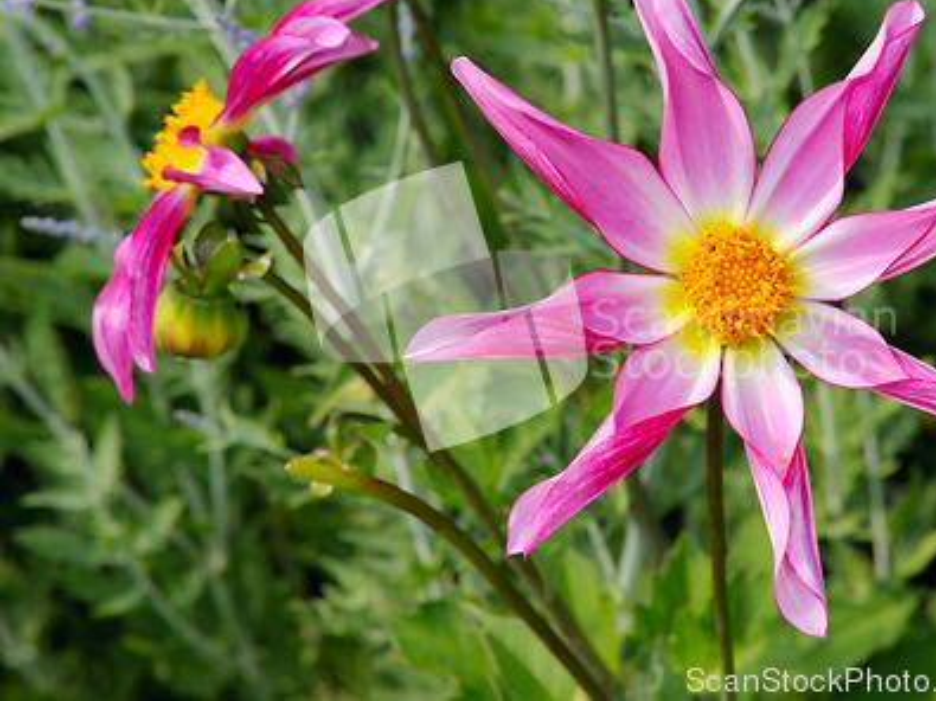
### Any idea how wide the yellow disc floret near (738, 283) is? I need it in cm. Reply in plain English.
Around 2.0 cm across.

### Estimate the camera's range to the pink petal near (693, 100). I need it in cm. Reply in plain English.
32.0 cm, roughly.

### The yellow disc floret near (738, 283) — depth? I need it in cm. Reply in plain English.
Maybe 32.9 cm.

